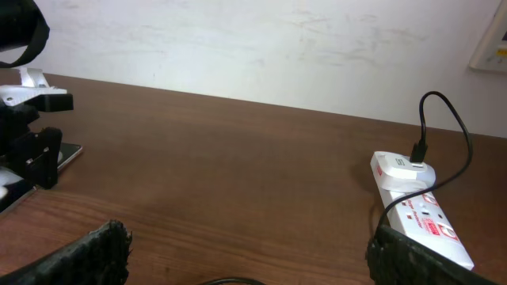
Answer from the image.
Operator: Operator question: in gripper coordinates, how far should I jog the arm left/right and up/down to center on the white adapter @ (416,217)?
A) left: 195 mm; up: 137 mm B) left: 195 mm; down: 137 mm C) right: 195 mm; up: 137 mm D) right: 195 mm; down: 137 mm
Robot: D
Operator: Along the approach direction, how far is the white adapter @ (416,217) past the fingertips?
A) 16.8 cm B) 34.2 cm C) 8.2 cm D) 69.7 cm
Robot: A
